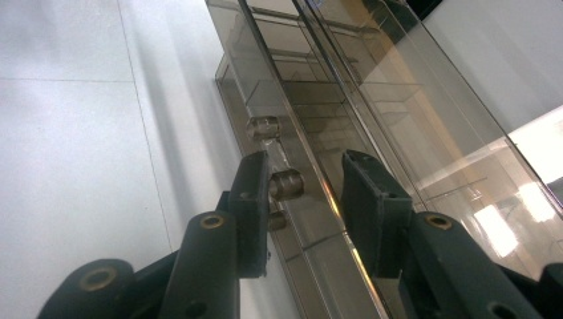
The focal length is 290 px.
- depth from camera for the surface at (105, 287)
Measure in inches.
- 2 inches.
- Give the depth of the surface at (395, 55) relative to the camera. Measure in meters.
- 0.22 meters.
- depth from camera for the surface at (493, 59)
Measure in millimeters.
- 1393 millimeters.
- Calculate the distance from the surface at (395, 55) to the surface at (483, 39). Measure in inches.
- 63 inches.
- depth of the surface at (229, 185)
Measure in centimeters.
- 19 centimeters.
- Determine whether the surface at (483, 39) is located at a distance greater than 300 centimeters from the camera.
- No.
